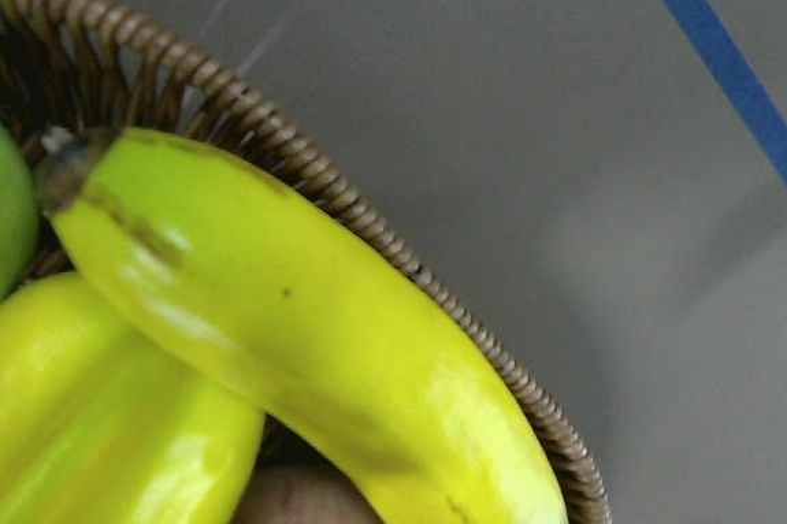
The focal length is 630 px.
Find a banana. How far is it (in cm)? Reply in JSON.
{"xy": [221, 263], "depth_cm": 10.2}
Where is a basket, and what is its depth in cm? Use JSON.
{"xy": [86, 62], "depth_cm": 13.7}
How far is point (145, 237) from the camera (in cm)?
9.9
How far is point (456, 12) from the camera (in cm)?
17.3
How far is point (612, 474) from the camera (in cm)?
23.8
